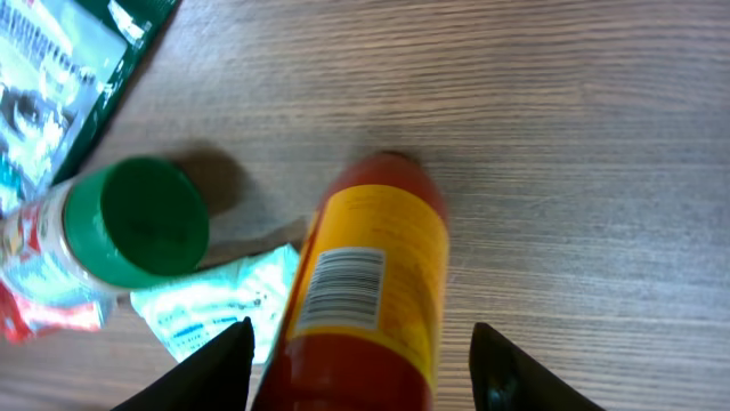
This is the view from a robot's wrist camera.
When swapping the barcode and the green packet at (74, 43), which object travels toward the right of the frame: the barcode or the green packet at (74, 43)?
the green packet

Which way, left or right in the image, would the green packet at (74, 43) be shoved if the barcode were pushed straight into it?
left

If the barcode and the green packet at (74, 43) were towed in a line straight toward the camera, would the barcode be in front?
yes

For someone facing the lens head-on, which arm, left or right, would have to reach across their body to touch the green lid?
left

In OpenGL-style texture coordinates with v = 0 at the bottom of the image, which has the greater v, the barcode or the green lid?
the green lid

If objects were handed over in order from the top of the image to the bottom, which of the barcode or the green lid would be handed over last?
the barcode

